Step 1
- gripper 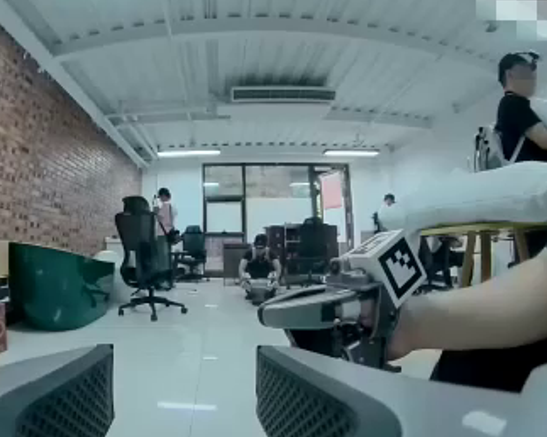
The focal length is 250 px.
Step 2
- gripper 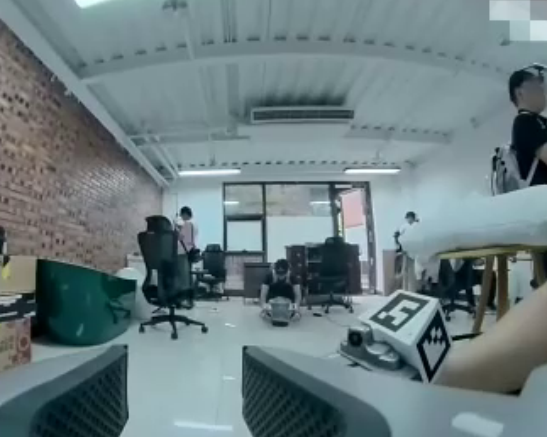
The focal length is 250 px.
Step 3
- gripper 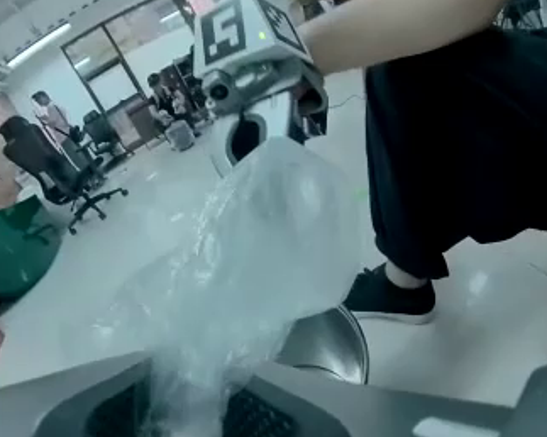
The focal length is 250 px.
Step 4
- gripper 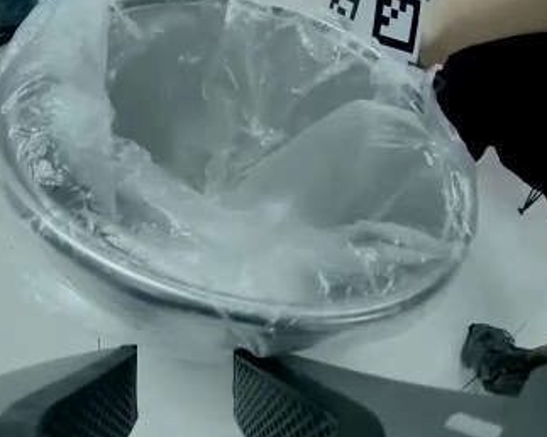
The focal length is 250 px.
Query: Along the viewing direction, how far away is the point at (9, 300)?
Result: 0.21 m
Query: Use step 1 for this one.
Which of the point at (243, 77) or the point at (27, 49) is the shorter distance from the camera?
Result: The point at (27, 49)
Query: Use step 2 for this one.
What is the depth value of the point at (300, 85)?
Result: 3.17 m
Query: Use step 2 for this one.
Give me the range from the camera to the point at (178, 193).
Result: 5.14 m
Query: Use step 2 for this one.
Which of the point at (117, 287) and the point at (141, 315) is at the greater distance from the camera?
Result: The point at (141, 315)
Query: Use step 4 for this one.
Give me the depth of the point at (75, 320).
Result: 0.25 m
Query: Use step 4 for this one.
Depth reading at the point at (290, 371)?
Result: 0.07 m
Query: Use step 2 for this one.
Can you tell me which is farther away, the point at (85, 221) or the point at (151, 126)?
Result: The point at (151, 126)
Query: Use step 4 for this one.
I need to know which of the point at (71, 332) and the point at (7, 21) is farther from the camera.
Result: The point at (7, 21)
